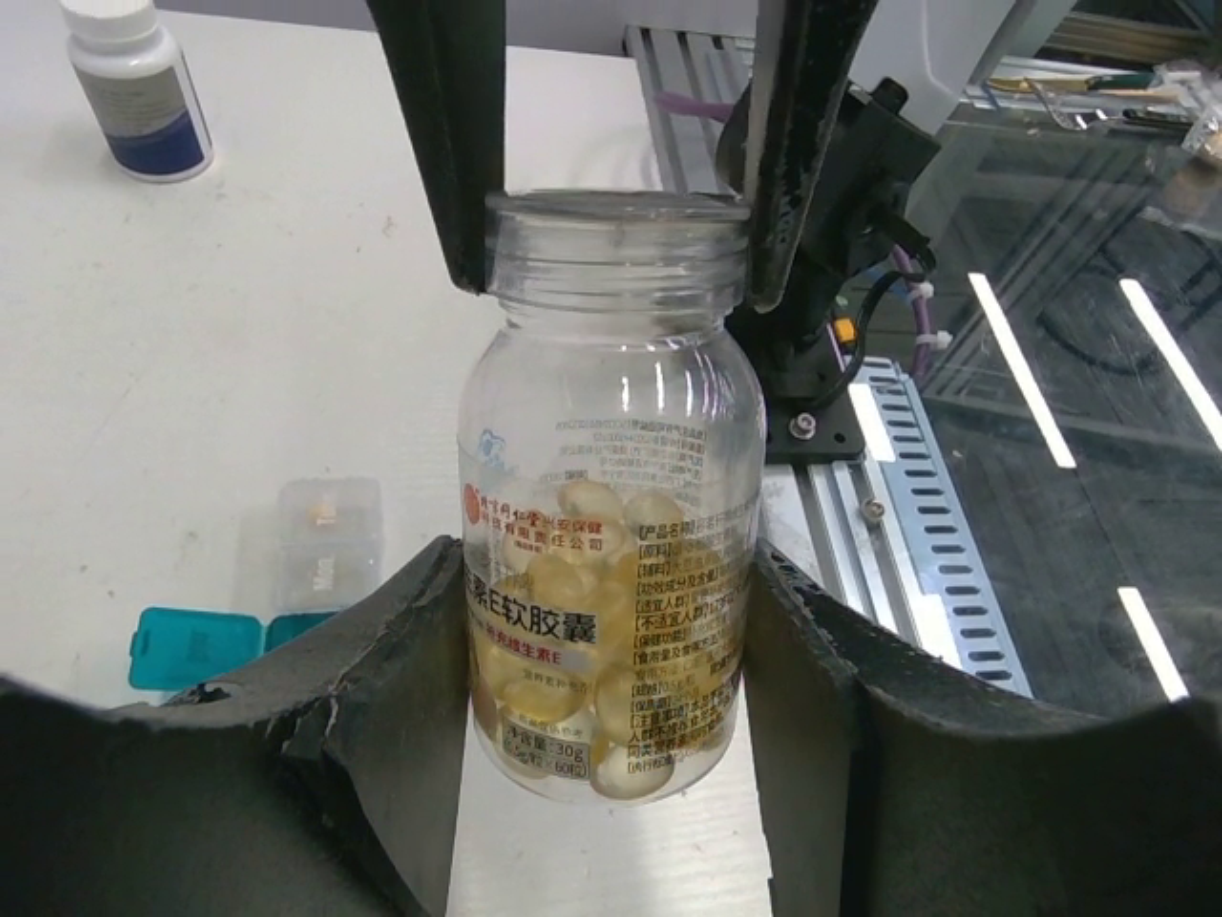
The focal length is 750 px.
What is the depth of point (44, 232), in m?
0.38
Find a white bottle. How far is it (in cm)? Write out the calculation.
Pixel: (125, 56)
Opposite edges: (92, 104), (184, 62)
Apparent span = sqrt((184 - 92)^2 + (104 - 62)^2) = 101 px
Actual span ≈ 5.0 cm
Distance from the camera = focal length * actual span / apparent span = 750 * 5.0 / 101 = 37.1 cm
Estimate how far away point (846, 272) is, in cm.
33.8
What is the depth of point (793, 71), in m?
0.09
